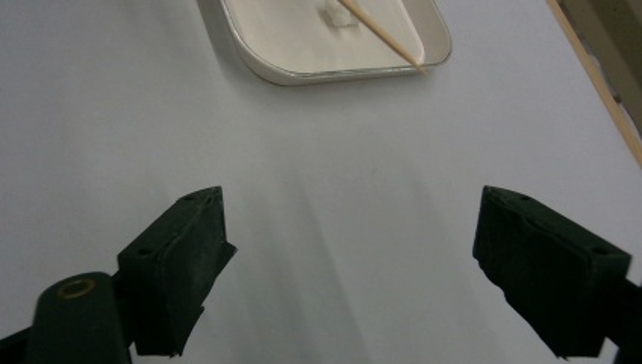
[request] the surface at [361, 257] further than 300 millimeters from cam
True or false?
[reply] false
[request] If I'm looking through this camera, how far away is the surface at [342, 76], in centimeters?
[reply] 16.8 centimeters
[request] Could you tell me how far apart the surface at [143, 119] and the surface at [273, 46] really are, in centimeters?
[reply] 7.7 centimeters
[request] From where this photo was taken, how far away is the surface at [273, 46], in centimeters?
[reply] 17.4 centimeters
